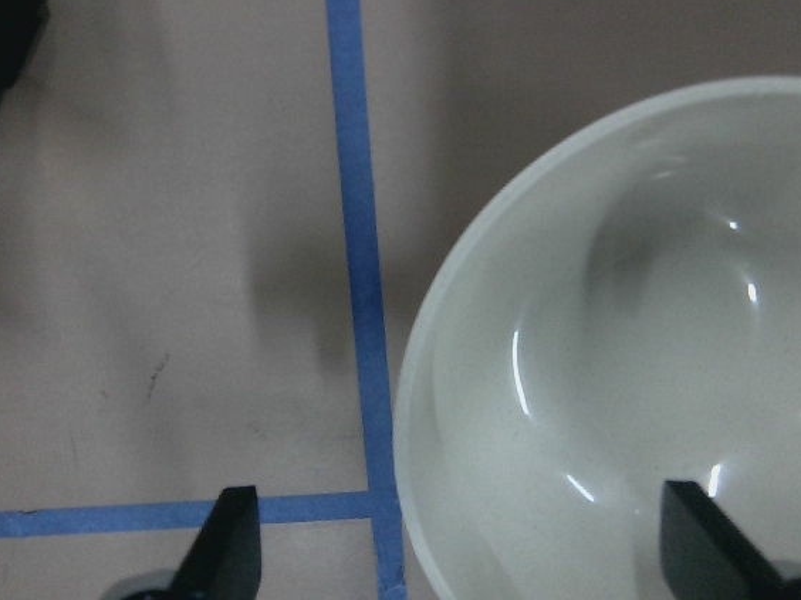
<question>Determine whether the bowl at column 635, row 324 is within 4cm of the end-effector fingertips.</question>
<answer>No</answer>
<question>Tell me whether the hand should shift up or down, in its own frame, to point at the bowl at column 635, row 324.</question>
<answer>Up</answer>
